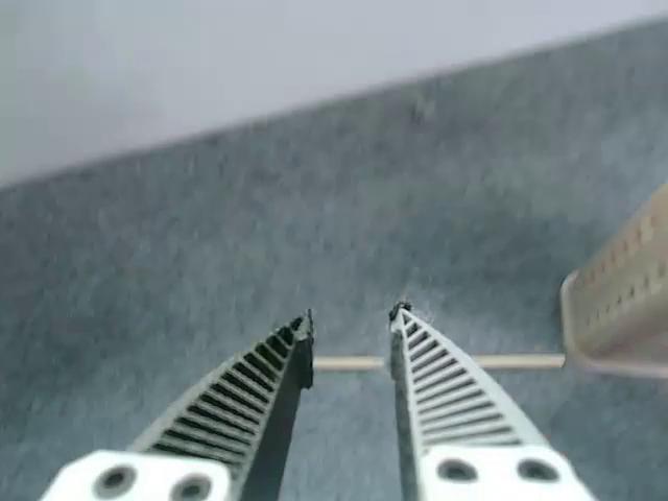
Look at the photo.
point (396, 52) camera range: 46.5 cm
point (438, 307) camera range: 41.3 cm
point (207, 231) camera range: 46.9 cm
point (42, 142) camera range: 47.6 cm
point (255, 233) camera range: 46.4 cm
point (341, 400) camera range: 37.6 cm
